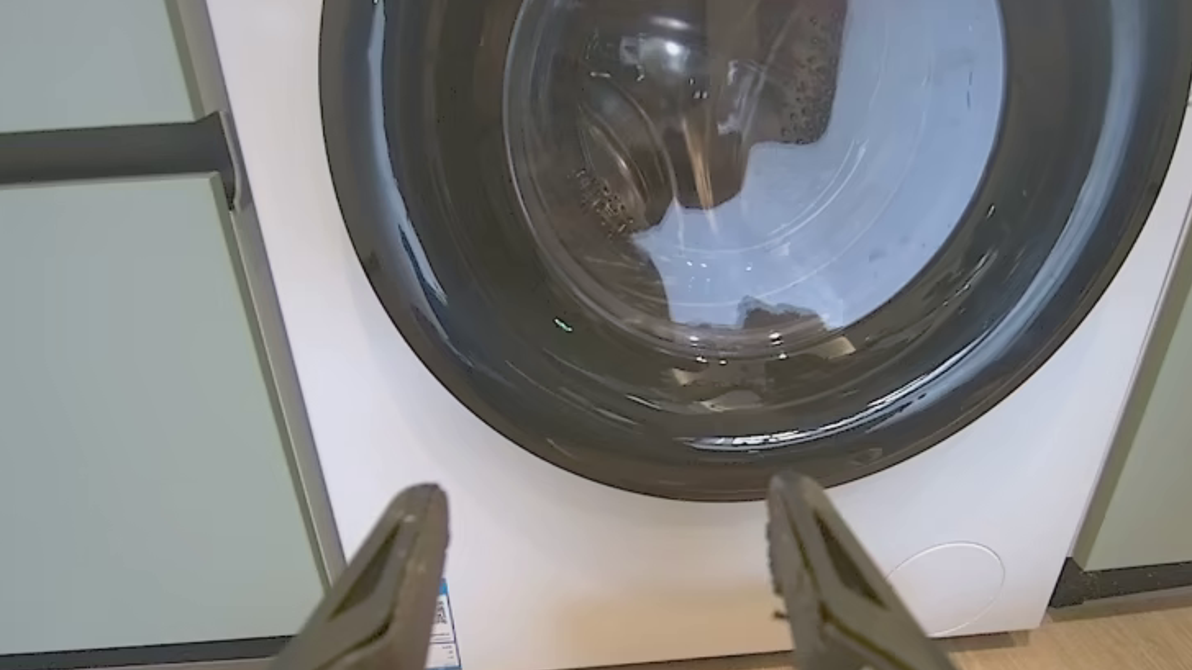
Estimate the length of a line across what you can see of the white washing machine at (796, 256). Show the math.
Actual span ~ 60.5 cm
Endpoints: (268, 256), (1174, 256)
Span in the image = 1174 - 268 = 906 px
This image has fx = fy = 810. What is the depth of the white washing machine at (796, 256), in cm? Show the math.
Distance from the camera = focal length * actual span / span in the image = 810 * 60.5 / 906 = 54.1 cm
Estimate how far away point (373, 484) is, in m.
0.586
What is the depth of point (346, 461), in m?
0.573
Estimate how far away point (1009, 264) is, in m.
0.512
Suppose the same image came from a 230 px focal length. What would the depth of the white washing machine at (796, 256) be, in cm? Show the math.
Distance from the camera = focal length * actual span / span in the image = 230 * 60.5 / 906 = 15.4 cm
